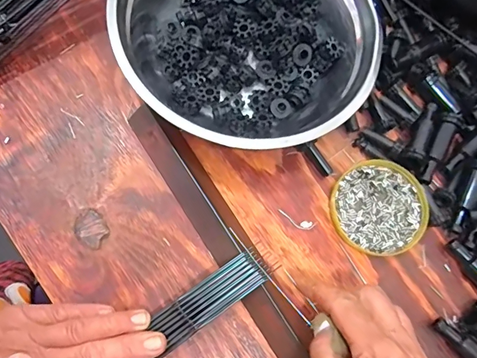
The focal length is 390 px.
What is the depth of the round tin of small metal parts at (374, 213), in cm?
34.8
